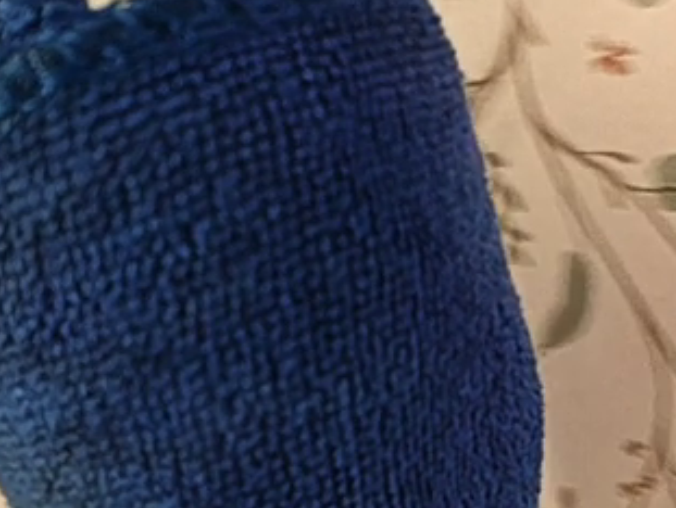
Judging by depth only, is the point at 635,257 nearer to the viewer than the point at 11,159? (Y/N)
N
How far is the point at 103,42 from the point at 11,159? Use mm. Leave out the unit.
10
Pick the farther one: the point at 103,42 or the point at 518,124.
point at 518,124
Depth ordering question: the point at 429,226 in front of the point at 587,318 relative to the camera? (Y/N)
Y
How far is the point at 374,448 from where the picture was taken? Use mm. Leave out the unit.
58
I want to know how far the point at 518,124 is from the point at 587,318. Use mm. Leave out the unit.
49
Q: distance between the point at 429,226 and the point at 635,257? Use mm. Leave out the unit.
124
